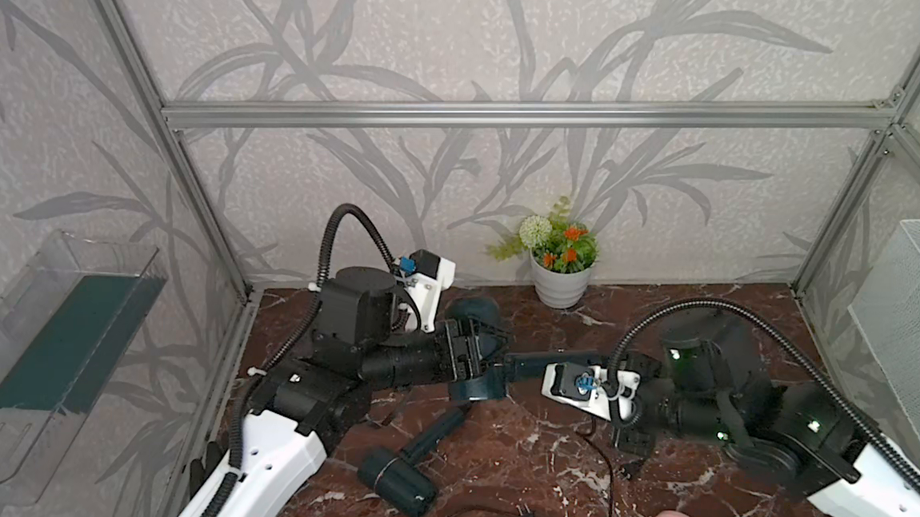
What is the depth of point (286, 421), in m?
0.49
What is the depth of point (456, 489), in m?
0.94
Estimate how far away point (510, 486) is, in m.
0.95
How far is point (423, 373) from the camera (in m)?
0.61
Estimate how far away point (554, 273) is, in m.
1.10
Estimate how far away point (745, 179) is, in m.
1.09
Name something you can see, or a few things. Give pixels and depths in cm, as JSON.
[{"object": "white pot artificial flowers", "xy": [563, 253], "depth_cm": 107.0}, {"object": "horizontal aluminium frame bar", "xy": [451, 115], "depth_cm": 98.3}]
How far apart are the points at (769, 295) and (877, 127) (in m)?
0.36
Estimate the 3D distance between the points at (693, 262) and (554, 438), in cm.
51.4
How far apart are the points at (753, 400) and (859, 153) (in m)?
0.79
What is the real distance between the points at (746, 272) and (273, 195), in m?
0.97
